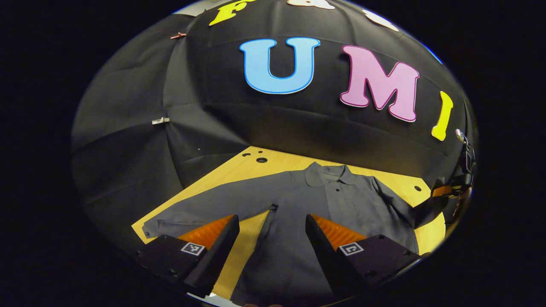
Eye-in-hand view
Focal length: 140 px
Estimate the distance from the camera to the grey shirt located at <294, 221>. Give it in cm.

I'd estimate 30.2 cm.

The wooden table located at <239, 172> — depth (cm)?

53.6 cm or so.

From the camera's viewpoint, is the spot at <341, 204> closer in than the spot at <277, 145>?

yes

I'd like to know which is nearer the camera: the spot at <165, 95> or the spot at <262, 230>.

The spot at <262, 230> is nearer the lens.

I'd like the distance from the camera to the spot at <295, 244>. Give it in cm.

Depth: 23.9 cm.

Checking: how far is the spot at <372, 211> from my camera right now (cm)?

About 30.2 cm.

